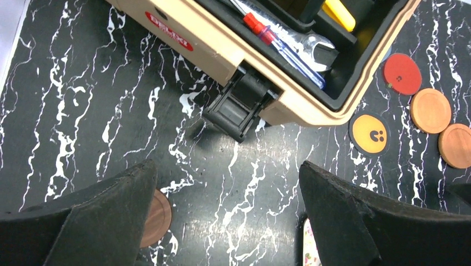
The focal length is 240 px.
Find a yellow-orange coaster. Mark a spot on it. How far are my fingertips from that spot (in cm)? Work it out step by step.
Where the fingertips would meet: at (227, 164), depth ≈ 14.9 cm
Yellow-orange coaster: at (430, 108), depth ≈ 46.4 cm
Ahead = object depth - fingertip depth = 46.4 - 14.9 = 31.5 cm
Right of the fingertips ≈ 39.3 cm
Down from the fingertips ≈ -7.1 cm
Total distance = √(ahead² + right² + down²) = √(31.5² + 39.3² + (-7.1)²) = 50.9 cm
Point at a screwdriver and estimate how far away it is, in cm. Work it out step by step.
Pixel: (262, 30)
Edges: (246, 14), (323, 88)
Size in pixels = √((323 - 246)² + (88 - 14)²) = 107 px
Actual size ≈ 11.9 cm
Depth = focal length · actual size / size in pixels = 240 · 11.9 / 107 = 26.7 cm
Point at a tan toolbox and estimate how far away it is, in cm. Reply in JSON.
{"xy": [198, 25], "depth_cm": 21.9}
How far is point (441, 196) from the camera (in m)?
0.456
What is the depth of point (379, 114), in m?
0.449
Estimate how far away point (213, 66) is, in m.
0.336
